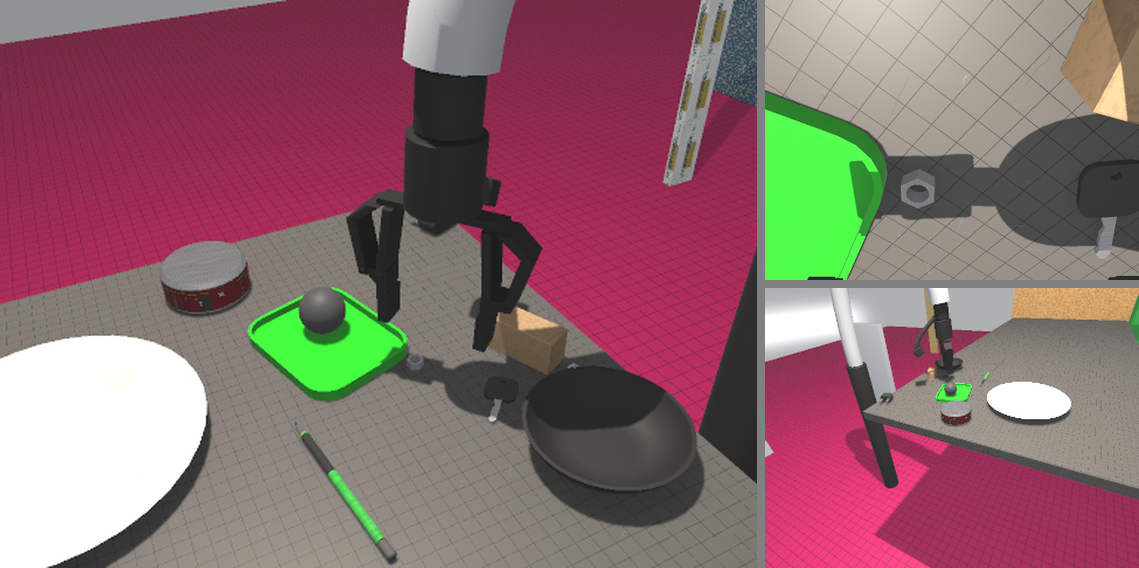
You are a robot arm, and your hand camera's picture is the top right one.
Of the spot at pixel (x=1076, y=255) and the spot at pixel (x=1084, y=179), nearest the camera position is the spot at pixel (x=1084, y=179).
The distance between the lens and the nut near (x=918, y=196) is 14 centimetres.
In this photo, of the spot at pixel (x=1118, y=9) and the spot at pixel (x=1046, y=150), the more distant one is the spot at pixel (x=1046, y=150).
